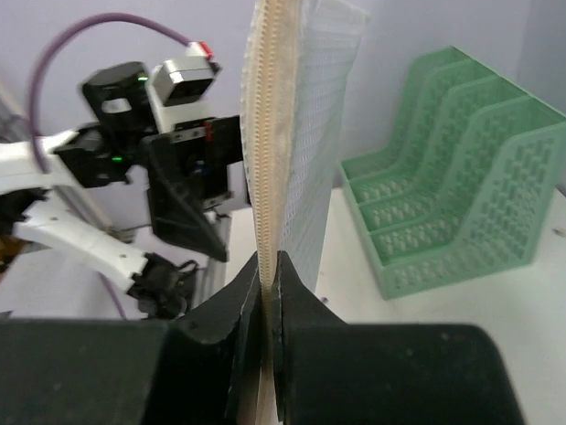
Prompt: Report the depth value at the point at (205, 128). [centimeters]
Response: roughly 34.3 centimeters

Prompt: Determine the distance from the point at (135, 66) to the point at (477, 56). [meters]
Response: roughly 0.666 meters

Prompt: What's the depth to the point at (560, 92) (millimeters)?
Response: roughly 646 millimeters

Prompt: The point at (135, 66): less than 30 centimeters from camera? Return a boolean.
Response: false

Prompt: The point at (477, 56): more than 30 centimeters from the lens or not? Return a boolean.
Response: true

